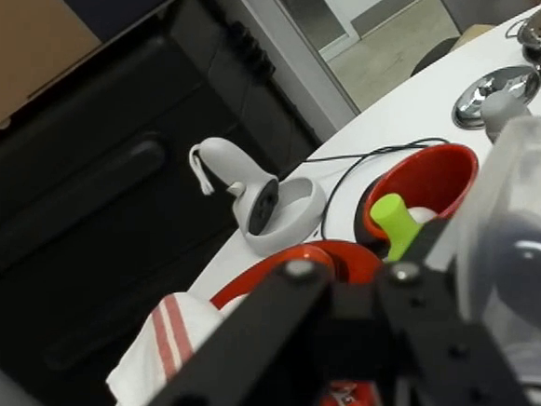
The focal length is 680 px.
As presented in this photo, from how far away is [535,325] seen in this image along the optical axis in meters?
0.139

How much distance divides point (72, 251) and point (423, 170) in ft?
2.537

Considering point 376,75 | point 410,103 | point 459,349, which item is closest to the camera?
point 459,349

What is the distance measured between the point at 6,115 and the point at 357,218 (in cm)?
59.7

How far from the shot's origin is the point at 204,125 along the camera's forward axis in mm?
1049

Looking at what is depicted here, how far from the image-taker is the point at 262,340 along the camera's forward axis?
0.359 feet

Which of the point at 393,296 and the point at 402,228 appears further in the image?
the point at 402,228

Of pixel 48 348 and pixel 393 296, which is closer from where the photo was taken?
pixel 393 296

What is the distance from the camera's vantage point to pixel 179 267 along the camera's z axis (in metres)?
1.175

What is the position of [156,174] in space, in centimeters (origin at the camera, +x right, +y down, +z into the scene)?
(-17.2, -4.5, 108.5)

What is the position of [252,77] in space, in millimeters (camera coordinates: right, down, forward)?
(-29, -214, 1169)

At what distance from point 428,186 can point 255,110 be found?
0.631m

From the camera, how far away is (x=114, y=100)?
1027 millimetres

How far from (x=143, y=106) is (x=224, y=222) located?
230 mm

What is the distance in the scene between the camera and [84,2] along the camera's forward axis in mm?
935

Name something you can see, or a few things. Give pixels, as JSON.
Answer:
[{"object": "jug", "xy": [534, 165]}]

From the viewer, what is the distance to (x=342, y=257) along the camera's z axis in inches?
24.25

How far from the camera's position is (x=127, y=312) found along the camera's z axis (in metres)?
1.217
